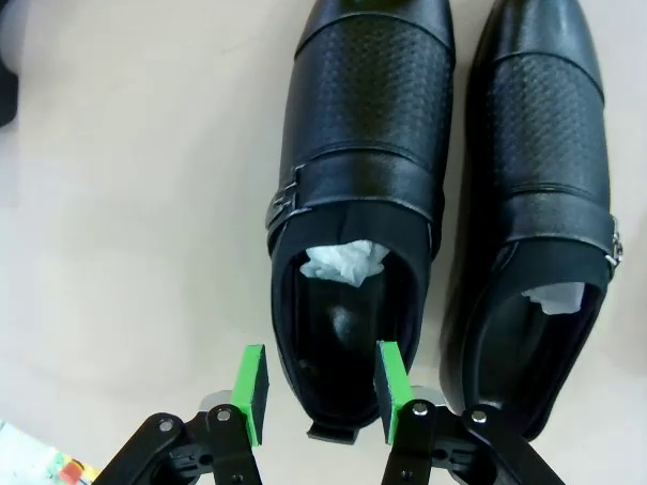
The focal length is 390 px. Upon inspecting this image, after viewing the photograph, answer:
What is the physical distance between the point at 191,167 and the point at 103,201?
0.083 meters

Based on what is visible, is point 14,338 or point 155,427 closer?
point 155,427

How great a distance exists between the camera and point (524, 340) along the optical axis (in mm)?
209

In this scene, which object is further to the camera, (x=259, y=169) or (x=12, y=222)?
(x=12, y=222)

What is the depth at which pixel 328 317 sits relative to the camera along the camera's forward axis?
21.0 centimetres

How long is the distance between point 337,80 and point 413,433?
146mm

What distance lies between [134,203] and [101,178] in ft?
0.116

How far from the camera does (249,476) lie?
0.076 m

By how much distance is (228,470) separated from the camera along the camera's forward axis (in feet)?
0.257

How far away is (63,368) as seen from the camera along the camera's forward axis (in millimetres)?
322

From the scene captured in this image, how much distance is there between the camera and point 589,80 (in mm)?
158

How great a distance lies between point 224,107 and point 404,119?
12.5cm

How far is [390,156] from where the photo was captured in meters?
0.153

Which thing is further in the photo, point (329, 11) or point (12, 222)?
point (12, 222)

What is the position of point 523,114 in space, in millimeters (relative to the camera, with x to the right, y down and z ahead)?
(95, -61, 161)

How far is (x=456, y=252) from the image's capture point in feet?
0.784

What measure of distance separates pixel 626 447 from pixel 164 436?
43.2 centimetres

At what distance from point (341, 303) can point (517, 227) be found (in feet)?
0.338

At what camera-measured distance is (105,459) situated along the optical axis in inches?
14.26

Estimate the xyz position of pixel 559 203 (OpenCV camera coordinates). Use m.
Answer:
(0.101, -0.017, 0.144)

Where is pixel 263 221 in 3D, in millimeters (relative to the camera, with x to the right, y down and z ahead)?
(-39, -14, 250)

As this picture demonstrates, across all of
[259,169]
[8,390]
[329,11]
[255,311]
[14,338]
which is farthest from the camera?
[8,390]

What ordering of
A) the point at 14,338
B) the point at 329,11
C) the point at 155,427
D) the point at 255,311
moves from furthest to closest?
1. the point at 14,338
2. the point at 255,311
3. the point at 329,11
4. the point at 155,427
